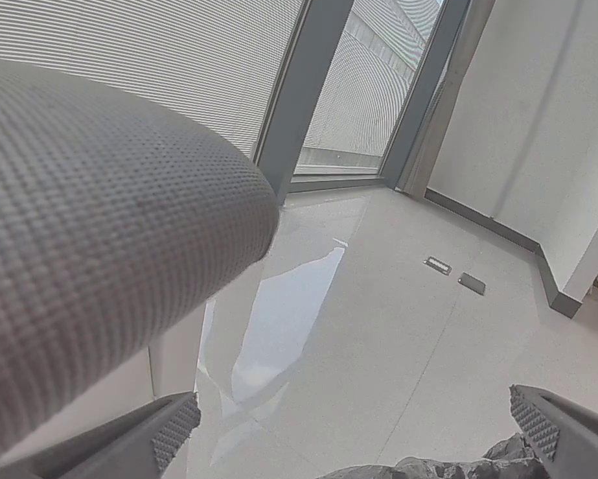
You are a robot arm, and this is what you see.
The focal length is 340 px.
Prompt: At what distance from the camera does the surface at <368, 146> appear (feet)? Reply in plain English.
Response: 7.3 feet from the camera.

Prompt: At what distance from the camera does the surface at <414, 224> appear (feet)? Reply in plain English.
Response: 6.0 feet from the camera.

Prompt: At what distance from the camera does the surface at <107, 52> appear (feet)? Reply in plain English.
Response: 2.4 feet from the camera.

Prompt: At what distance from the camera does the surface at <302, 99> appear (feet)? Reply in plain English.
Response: 4.1 feet from the camera.

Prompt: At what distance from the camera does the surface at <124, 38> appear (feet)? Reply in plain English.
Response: 2.5 feet from the camera.

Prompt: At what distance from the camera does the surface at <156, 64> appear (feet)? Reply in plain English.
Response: 2.8 feet from the camera.

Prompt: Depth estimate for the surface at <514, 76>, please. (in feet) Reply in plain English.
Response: The surface at <514, 76> sits about 6.9 feet away.

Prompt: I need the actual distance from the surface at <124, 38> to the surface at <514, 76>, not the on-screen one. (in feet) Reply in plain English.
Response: Estimated: 8.7 feet.

